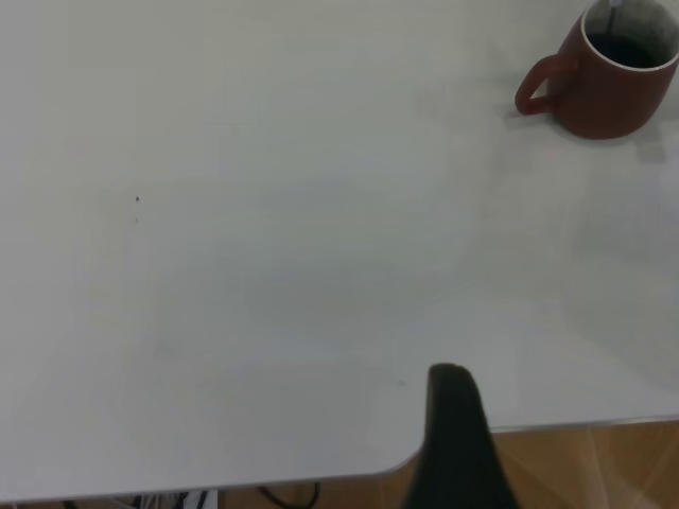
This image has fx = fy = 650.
Operator: Estimate the camera's range to the cup at pixel [615, 80]. Answer in mm. Tell me briefly.
Robot: Close to 516 mm.
Operator: What depth would a depth sensor at the camera report for the spot at pixel [223, 273], in mm? Tell me briefly.
Robot: Somewhere near 516 mm.
Operator: Give me the direct distance from the spot at pixel [644, 245] to the cup at pixel [615, 80]. Answer in mm. Tell me briefly.
Robot: They're about 134 mm apart.
Operator: How far does the camera sit from the spot at pixel [68, 122], in mm? Tell me briefly.
Robot: 580 mm, roughly.
Operator: From the camera, how far is the spot at pixel [511, 246], in mm? Tell me briefly.
Robot: Somewhere near 526 mm.
Operator: Say how far the spot at pixel [68, 122] is from the spot at pixel [223, 273]. Answer in mm. Tell me briefly.
Robot: Somewhere around 209 mm.
